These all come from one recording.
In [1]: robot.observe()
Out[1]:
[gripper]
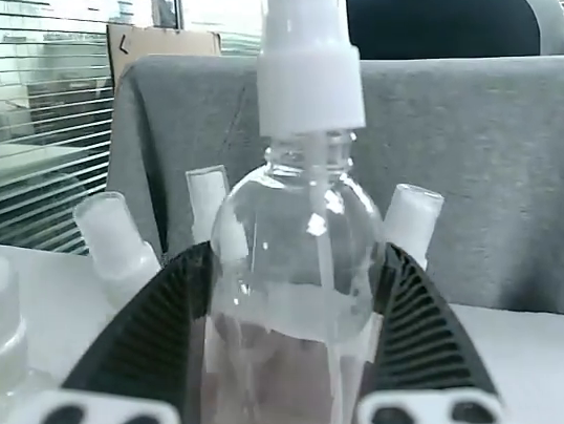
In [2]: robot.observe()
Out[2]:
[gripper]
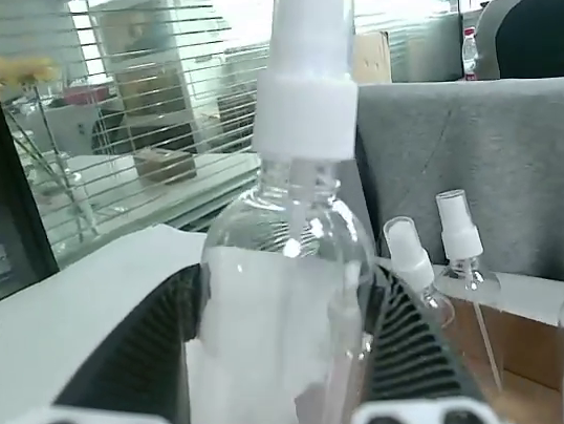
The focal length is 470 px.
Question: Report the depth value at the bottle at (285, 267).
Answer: approximately 11.6 centimeters

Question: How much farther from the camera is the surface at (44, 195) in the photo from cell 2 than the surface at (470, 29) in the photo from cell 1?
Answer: 17.2 centimeters

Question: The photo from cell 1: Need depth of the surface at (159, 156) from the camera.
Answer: approximately 42.8 centimeters

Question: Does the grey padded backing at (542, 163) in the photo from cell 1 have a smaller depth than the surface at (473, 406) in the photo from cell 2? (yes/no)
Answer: no

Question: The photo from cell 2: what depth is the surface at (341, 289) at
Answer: approximately 11.9 centimeters

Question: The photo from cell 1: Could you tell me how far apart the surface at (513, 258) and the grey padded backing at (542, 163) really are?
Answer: approximately 7.2 centimeters

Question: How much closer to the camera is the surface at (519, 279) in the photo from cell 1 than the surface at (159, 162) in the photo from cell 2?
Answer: 49.9 centimeters

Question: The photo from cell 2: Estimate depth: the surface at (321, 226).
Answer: approximately 11.4 centimeters

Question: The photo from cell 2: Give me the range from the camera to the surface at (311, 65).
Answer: approximately 10.5 centimeters

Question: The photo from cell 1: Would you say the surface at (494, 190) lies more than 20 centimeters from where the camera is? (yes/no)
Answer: yes

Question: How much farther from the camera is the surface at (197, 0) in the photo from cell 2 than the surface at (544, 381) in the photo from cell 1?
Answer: 56.3 centimeters

